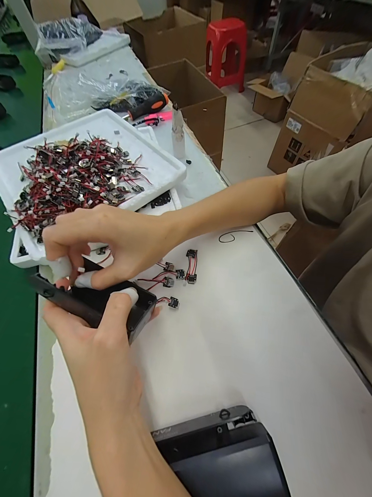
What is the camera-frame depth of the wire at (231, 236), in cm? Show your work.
Edges: (218, 240), (253, 231)
Physical size parallel to the image plane ≈ 5.5 cm
Apparent size = sqrt((253 - 218)^2 + (240 - 231)^2) = 36 px
Focal length ≈ 180 px
Distance = focal length * physical size / apparent size = 180 * 5.5 / 36 = 27.5 cm
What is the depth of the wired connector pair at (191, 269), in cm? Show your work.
Edges: (191, 249), (190, 283)
Physical size parallel to the image plane ≈ 4.7 cm
Apparent size = sqrt((191 - 190)^2 + (283 - 249)^2) = 34 px
Distance = focal length * physical size / apparent size = 180 * 4.7 / 34 = 24.9 cm
